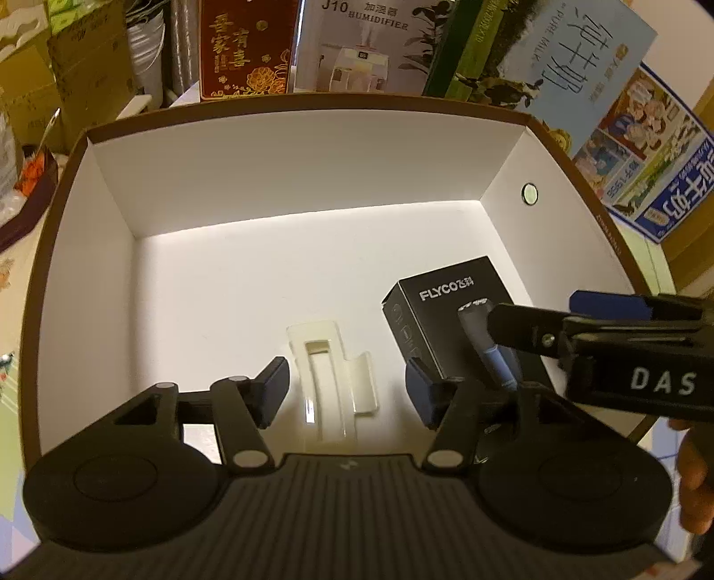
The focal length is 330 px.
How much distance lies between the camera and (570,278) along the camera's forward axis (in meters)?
0.227

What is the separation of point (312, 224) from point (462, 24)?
0.762ft

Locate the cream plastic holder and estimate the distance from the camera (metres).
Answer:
(334, 375), 0.191 metres

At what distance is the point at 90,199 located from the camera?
15.3 centimetres

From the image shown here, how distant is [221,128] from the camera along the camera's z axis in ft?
0.580

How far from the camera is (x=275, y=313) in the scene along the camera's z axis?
0.230 metres

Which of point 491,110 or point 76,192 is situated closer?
point 76,192

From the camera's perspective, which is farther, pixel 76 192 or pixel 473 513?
pixel 76 192

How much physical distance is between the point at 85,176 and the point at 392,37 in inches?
10.93

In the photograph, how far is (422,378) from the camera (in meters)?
0.114

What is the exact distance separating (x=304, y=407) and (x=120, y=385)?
0.119 m

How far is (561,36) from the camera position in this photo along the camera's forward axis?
195 millimetres

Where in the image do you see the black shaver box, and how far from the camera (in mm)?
(450,312), 204 mm

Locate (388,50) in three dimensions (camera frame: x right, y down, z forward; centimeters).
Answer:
(3.8, -22.2, 26.0)

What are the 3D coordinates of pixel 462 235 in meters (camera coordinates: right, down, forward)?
(0.106, -0.044, 0.297)

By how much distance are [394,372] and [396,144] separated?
6.47 inches

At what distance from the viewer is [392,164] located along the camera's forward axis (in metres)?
0.248

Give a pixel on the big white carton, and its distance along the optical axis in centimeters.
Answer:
[285, 170], 22.5 centimeters

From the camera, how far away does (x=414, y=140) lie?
231 millimetres
